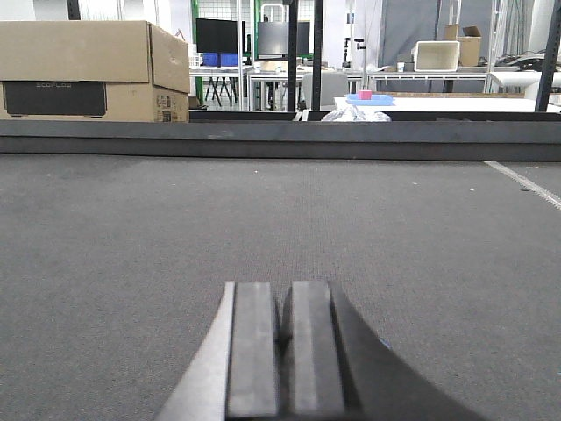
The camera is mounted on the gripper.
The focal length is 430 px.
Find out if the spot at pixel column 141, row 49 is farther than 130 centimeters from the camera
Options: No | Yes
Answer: No
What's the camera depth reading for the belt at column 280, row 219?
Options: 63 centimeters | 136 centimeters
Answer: 63 centimeters
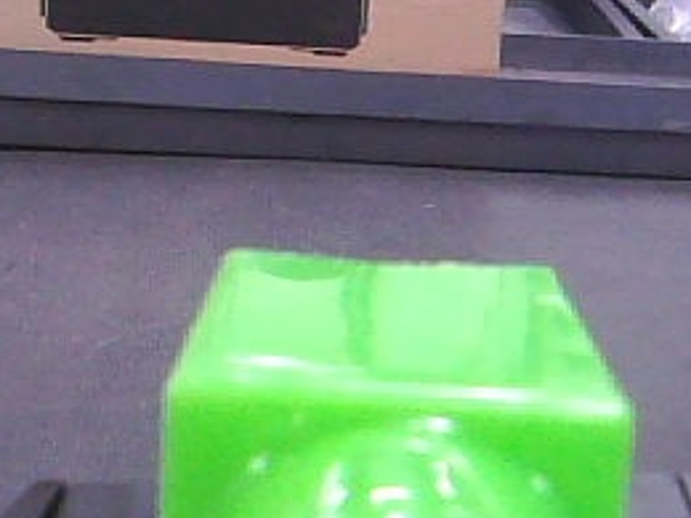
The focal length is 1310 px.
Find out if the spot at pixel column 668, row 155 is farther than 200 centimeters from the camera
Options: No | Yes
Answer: No
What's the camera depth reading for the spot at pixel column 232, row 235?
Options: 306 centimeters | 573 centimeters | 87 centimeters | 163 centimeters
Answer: 87 centimeters
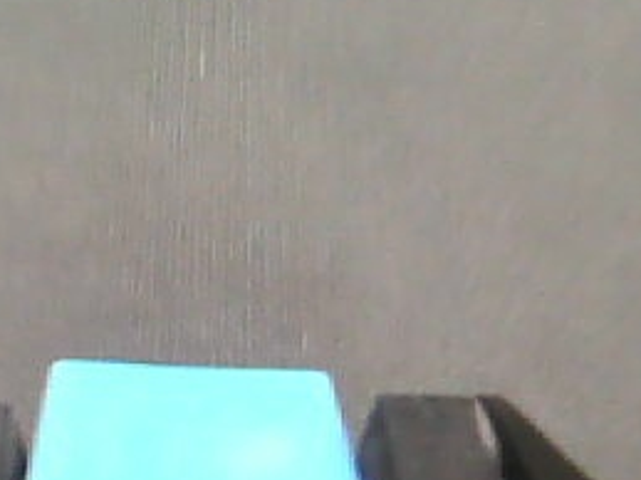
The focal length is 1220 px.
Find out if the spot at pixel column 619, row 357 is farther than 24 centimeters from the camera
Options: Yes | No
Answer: Yes
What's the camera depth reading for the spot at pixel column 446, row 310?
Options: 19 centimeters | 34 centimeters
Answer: 34 centimeters
